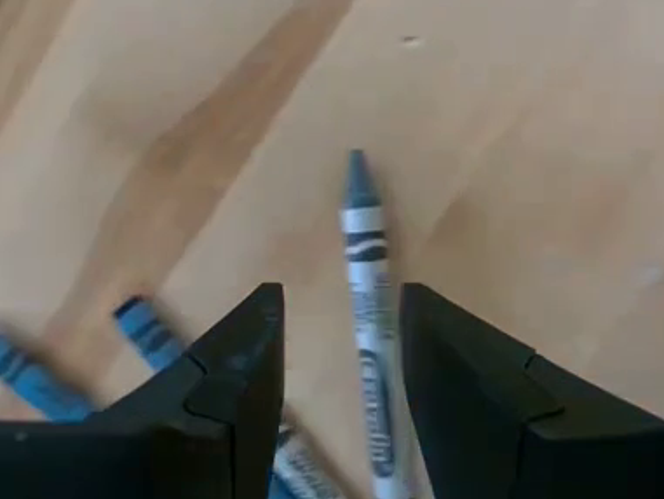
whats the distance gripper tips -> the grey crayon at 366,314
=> Approx. 0.6 in
